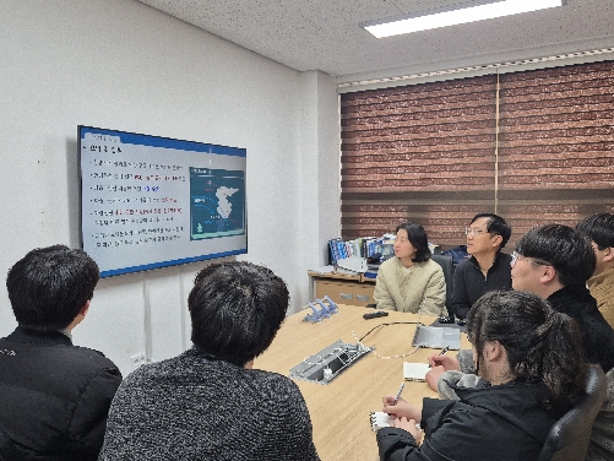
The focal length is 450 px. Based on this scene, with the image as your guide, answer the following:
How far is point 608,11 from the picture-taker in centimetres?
284

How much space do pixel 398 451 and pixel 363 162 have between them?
3.65 meters

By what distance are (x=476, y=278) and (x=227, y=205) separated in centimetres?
183

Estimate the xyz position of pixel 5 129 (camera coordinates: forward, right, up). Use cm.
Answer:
(219, -142, 48)

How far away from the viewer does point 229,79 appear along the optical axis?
348cm

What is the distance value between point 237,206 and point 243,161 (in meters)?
0.36

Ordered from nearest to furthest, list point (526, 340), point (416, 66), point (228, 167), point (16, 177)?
point (526, 340) < point (16, 177) < point (228, 167) < point (416, 66)

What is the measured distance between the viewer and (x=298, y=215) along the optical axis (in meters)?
4.38

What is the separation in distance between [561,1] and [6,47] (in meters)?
3.05

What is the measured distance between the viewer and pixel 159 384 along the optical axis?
0.94 meters

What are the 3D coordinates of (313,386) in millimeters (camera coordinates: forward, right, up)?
(1694, 24, -578)

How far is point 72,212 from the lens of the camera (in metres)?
2.48

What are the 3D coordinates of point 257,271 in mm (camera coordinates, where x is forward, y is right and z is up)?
(1128, -120, -101)

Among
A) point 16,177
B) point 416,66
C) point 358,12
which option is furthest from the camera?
point 416,66

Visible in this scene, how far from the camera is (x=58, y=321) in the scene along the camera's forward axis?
1370mm

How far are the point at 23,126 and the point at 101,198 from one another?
1.60 ft

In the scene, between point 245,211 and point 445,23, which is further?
point 245,211

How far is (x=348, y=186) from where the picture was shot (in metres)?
4.66

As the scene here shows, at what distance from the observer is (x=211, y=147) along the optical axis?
3.24 m

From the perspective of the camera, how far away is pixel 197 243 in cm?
318

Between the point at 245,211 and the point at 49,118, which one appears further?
the point at 245,211

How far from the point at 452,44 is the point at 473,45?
0.18 m

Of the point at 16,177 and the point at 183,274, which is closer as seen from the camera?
the point at 16,177
